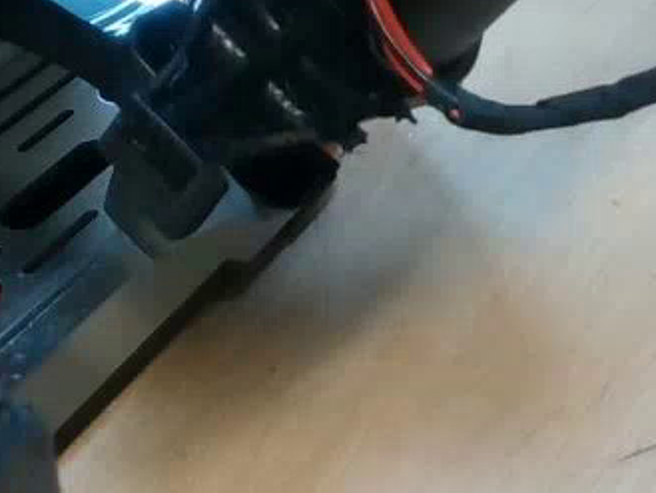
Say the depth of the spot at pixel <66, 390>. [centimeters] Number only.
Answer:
41
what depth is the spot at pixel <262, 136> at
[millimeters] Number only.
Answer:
324
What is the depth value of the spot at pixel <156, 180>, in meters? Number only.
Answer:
0.34
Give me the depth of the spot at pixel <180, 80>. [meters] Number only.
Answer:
0.32
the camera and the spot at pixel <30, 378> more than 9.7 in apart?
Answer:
yes
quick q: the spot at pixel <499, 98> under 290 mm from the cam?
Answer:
no
